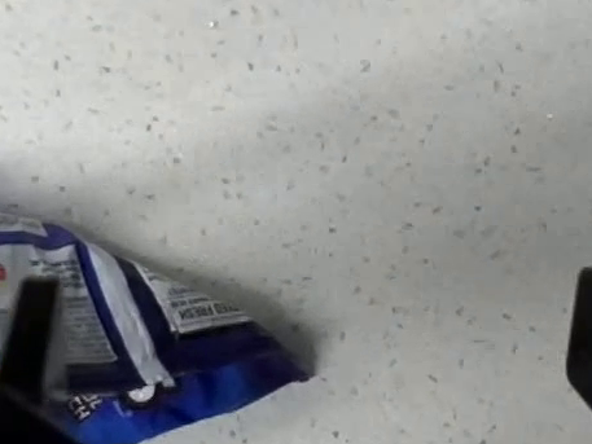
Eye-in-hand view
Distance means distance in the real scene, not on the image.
The Euclidean distance from the spot at pixel x=479, y=251 to the spot at pixel x=62, y=49 measures 0.155 m.
In camera coordinates, the spot at pixel x=330, y=185 has a depth of 0.321 m.
The segment joining the spot at pixel x=73, y=139 and the spot at pixel x=464, y=356 has a length of 0.154 m.
The spot at pixel x=479, y=251 sits 0.331 m from the camera.
In camera coordinates, the spot at pixel x=382, y=300 has a depth of 0.334 m.
